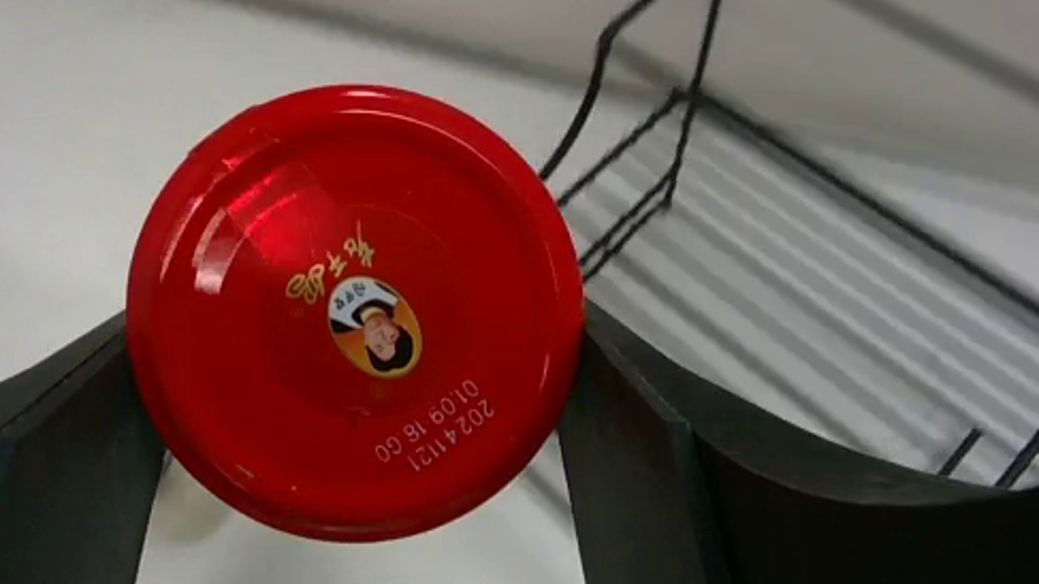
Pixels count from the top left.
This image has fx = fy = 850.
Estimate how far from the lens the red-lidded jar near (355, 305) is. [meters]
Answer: ~0.116 m.
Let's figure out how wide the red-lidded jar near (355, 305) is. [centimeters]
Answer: ~6.4 cm.
